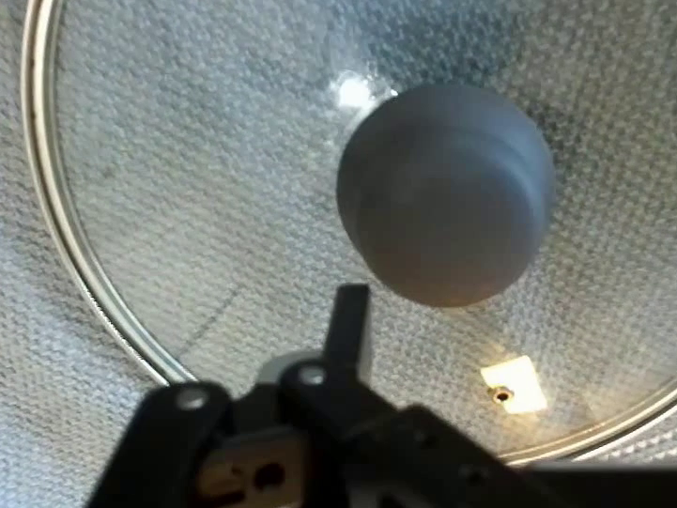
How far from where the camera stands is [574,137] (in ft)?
0.736

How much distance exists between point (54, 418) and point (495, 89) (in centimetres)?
22.5

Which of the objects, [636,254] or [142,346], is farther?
[142,346]

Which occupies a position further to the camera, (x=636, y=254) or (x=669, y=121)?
(x=636, y=254)

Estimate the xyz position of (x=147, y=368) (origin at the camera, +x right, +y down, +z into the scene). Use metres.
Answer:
(-0.076, 0.046, 0.290)

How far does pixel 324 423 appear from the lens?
0.347 ft

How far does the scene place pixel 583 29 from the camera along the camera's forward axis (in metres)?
0.210

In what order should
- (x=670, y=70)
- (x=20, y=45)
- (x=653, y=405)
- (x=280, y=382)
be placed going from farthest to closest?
(x=653, y=405), (x=20, y=45), (x=670, y=70), (x=280, y=382)

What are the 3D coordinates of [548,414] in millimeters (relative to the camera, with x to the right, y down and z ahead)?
(85, 65, 272)

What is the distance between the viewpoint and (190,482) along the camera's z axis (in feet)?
0.315

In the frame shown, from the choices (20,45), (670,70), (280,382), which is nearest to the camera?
(280,382)

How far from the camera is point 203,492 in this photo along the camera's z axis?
104mm

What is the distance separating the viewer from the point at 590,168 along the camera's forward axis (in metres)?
0.228

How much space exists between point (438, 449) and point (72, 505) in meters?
0.285

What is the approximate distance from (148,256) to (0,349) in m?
0.078

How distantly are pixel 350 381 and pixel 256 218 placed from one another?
0.145 m

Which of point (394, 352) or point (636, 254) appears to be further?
point (394, 352)

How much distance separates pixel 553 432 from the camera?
27.5cm

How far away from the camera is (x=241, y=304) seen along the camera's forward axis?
27.1 centimetres

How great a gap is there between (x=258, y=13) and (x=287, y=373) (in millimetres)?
144

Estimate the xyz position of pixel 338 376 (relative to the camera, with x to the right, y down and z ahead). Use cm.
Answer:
(0.0, 2.1, 12.0)

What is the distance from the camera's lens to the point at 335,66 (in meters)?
0.227

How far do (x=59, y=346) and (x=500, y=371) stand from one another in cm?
17.5
